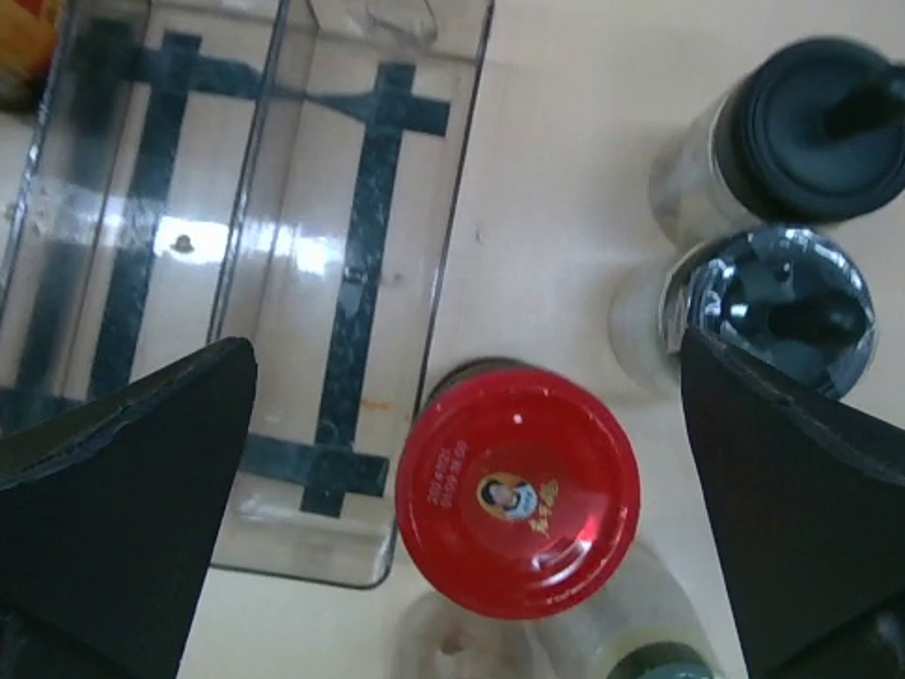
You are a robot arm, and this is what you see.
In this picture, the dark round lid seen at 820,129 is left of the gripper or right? right
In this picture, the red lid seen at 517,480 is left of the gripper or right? right
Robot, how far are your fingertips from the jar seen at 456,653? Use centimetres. about 22.5 cm
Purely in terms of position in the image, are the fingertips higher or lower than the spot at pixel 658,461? higher
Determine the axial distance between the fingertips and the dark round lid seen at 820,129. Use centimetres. about 10.1 cm
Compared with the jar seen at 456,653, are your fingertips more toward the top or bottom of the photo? top
